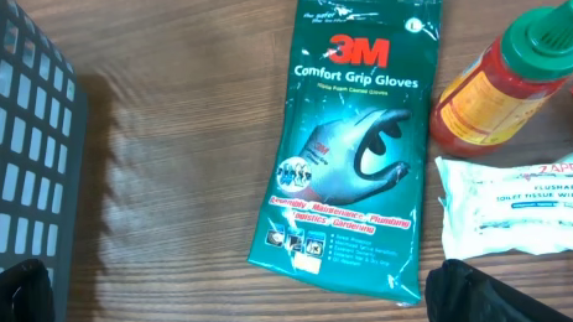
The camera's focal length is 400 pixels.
Relative to the camera, the white packet located at (535,209) sits at a depth of 11.6 inches.
The off-center distance of the green ribbed lid located at (546,43) from the gripper centerline is 6.3 inches to the right.
Distance from the claw tips to the bottle located at (496,94) is estimated at 9.1 inches.
From the viewpoint of this photo, the green ribbed lid located at (546,43) is 8.3 inches away.
Relative to where the jaws point in the wrist view, the green ribbed lid located at (546,43) is 1.0 inches up.
To center on the white packet located at (535,209), the arm must translate right.
